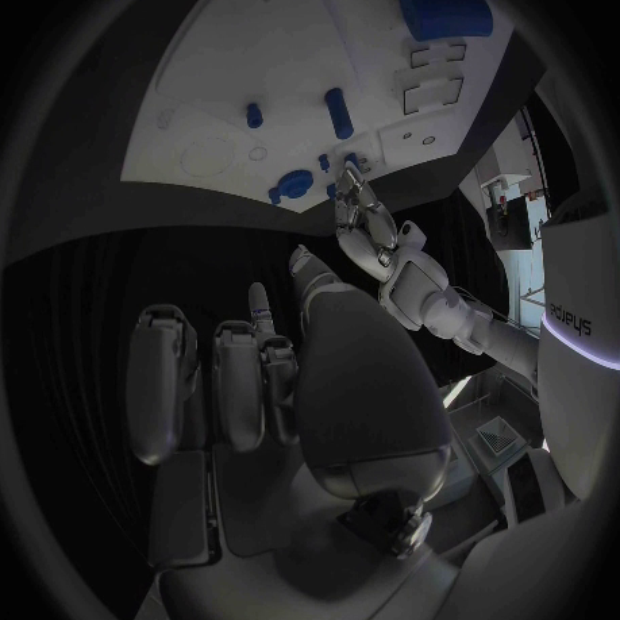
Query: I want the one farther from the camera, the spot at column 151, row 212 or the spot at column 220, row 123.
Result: the spot at column 151, row 212
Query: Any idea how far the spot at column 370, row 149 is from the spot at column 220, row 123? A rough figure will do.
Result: 8in
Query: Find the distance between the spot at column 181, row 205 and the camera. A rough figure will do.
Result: 9in
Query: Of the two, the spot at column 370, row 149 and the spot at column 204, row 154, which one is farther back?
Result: the spot at column 370, row 149
